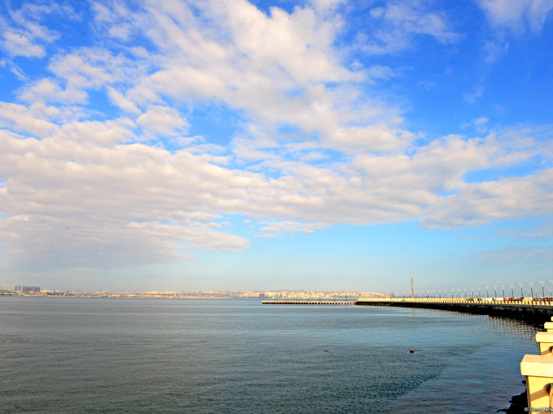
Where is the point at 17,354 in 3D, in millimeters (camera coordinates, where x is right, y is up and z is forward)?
(-27168, -15569, 44188)

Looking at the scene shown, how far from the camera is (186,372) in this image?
35.4m

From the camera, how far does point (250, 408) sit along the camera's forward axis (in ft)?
81.5

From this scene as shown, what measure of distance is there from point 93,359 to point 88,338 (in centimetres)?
2084

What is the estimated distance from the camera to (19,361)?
4051cm

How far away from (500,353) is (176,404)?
34666 millimetres

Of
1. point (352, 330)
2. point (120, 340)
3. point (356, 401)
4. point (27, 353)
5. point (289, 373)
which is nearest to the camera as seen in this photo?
point (356, 401)

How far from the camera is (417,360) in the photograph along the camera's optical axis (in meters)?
42.1

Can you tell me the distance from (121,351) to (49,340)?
17.4 metres

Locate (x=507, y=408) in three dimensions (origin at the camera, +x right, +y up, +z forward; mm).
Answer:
(12895, -11300, 24413)

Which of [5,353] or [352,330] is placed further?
[352,330]

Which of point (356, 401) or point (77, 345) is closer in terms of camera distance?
point (356, 401)

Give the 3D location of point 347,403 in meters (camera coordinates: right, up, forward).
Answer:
(4.33, -12.02, 26.32)

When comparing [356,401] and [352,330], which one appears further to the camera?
[352,330]

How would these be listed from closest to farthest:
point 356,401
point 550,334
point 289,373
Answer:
point 550,334 < point 356,401 < point 289,373

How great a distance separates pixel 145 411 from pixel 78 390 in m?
7.34

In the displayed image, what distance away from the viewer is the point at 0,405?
83.7 feet

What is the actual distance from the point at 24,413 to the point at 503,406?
27.3 meters

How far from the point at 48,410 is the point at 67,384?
681cm

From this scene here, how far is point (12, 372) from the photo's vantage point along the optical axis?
3490 centimetres

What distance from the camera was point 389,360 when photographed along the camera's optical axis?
1659 inches

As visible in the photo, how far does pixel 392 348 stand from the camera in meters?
50.6

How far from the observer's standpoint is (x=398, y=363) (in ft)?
133
